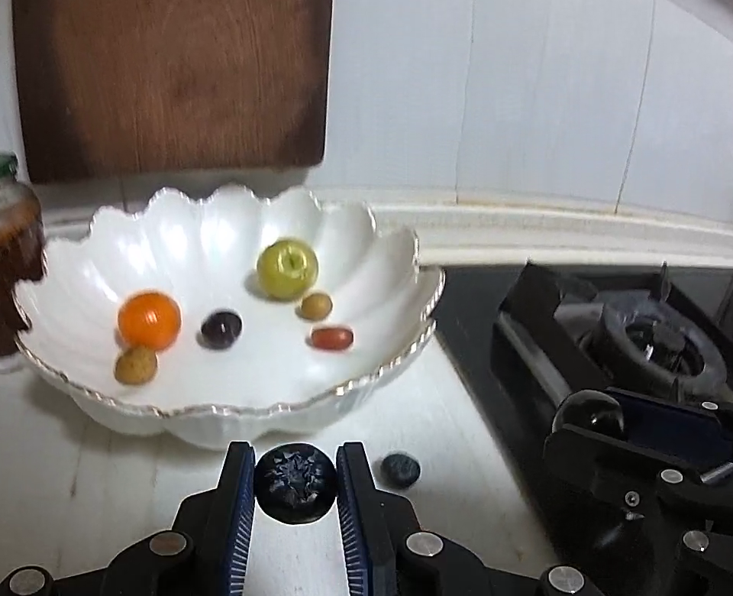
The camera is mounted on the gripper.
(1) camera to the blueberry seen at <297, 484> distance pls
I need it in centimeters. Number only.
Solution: 10.9
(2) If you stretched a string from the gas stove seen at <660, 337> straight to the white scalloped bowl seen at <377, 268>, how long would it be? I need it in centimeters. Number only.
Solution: 23.1
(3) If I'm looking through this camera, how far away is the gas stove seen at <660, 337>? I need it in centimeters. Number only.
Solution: 30.7
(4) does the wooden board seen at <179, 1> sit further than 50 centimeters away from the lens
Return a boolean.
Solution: False
